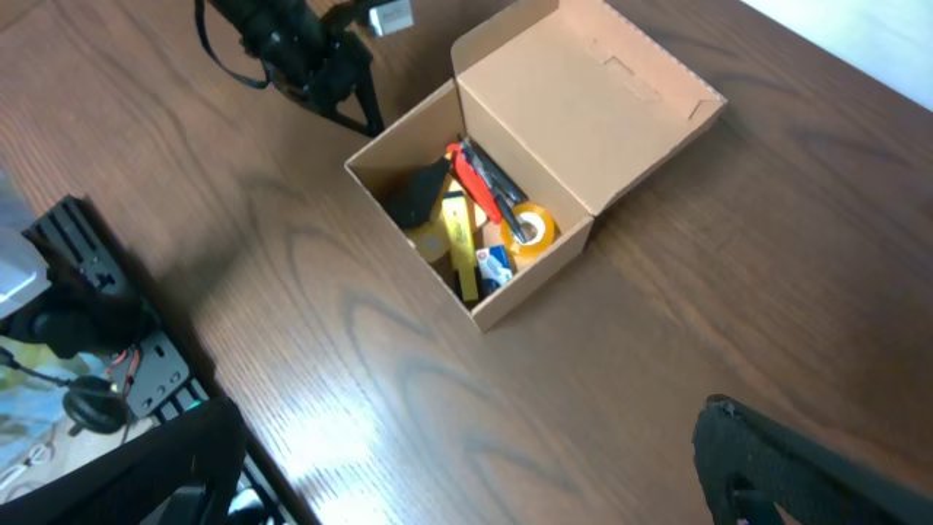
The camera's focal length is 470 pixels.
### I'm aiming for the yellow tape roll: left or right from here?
right

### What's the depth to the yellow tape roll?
19.3 inches

